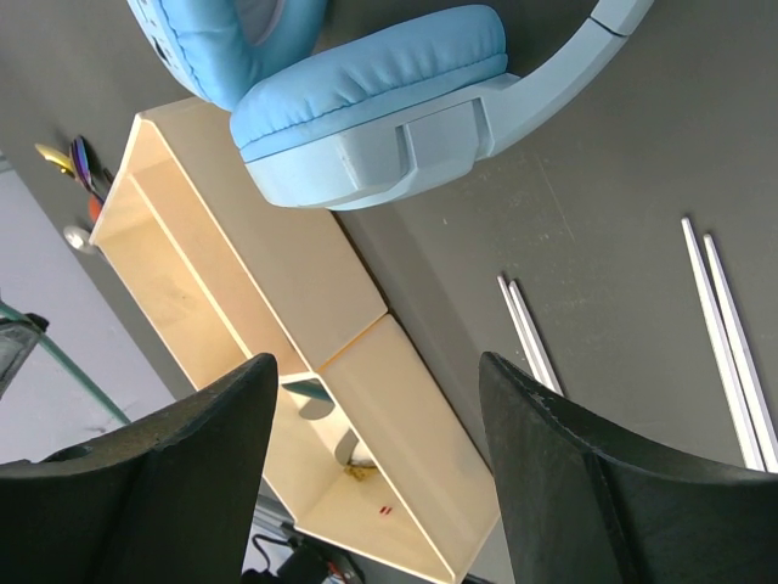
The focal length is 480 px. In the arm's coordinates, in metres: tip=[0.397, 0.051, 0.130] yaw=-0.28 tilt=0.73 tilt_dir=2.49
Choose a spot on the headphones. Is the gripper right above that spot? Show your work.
Headphones: at (373, 121)
Spot straight below the gripper: (536, 229)
Offset right in the image ≈ -0.023 m
Offset up in the image ≈ 0.063 m
Image right, in the arm's axes = (cos(yaw), sin(yaw)) = (cos(-0.28), sin(-0.28)) = (0.961, -0.276)
Image up, in the arm's axes = (-sin(yaw), cos(yaw)) = (0.276, 0.961)
Move = offset right · image right + offset up · image up = -0.023 · (0.961, -0.276) + 0.063 · (0.276, 0.961) = (-0.005, 0.067) m
Target = tip + move = (0.397, 0.051) + (-0.005, 0.067) = (0.392, 0.118) m
Distance to move = √((-0.005)² + 0.067²) = 0.067 m
Lined up (within 0.02 m)? 0.067 ≥ 0.02, so no
